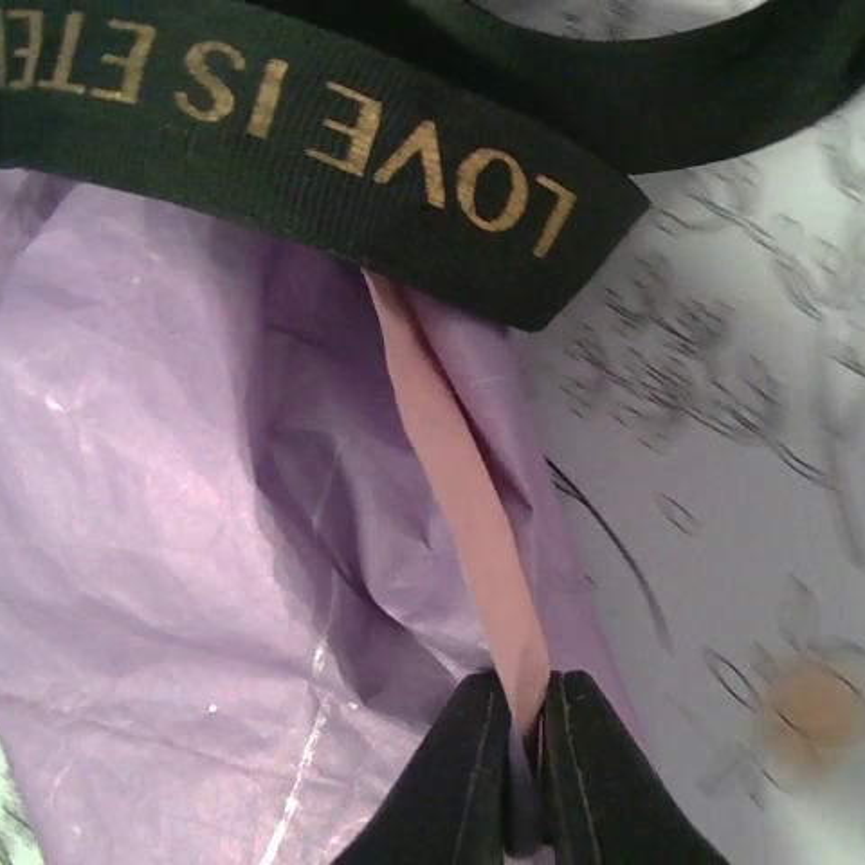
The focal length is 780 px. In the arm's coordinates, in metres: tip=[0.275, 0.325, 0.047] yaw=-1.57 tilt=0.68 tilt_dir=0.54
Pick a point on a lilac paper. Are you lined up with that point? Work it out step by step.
Lilac paper: at (218, 617)
Where the gripper would land if lowered straight down: (538, 714)
Offset right in the picture ~ -0.040 m
Offset up in the picture ~ 0.011 m
Picture right, in the arm's axes = (cos(yaw), sin(yaw)) = (cos(-1.57), sin(-1.57)) = (0.001, -1.000)
Picture up, in the arm's axes = (-sin(yaw), cos(yaw)) = (1.000, 0.001)
Move = offset right * picture right + offset up * picture up = -0.040 * (0.001, -1.000) + 0.011 * (1.000, 0.001) = (0.011, 0.040) m
Goal = tip + move = (0.275, 0.325) + (0.011, 0.040) = (0.286, 0.365) m
Distance to move = sqrt(0.011**2 + 0.040**2) = 0.041 m
Lined up (within 0.02 m)? 0.041 >= 0.02, so no
